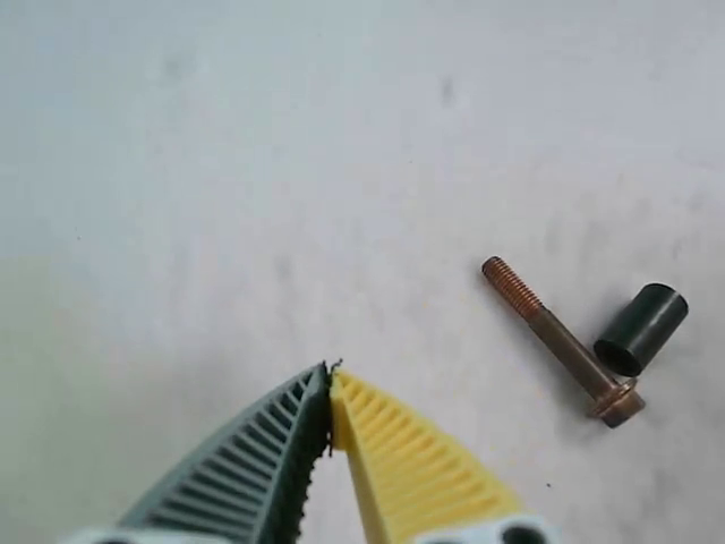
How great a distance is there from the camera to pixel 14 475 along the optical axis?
174 millimetres

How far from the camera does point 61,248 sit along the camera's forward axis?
0.217 meters

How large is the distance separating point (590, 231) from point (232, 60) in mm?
195

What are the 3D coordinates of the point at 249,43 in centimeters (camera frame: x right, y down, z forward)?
(-6.0, -12.2, 27.2)

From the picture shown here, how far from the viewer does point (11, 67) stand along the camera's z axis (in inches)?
10.61

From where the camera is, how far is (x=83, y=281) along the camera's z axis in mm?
209

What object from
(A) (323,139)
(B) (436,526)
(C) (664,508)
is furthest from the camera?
(A) (323,139)

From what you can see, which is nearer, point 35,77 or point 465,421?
point 465,421

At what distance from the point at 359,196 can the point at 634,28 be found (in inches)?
6.98

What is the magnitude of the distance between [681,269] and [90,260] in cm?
24.1

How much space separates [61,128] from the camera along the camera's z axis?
248 mm

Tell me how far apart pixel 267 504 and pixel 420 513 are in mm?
24

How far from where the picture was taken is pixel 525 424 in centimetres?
17.9

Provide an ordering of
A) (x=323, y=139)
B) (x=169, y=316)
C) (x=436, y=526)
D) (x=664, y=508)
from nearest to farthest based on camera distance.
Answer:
(x=436, y=526) < (x=664, y=508) < (x=169, y=316) < (x=323, y=139)

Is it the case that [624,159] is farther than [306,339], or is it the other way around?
[624,159]

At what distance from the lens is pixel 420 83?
255 millimetres

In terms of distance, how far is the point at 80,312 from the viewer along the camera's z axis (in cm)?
20.3

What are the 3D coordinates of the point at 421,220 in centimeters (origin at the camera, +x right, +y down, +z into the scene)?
(2.5, -2.3, 21.9)

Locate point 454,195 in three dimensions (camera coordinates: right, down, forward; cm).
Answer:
(4.0, -3.5, 22.4)

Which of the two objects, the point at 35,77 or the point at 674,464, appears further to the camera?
the point at 35,77

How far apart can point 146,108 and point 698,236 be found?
257 millimetres

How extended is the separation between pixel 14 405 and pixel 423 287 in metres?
0.158

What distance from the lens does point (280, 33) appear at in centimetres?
27.5
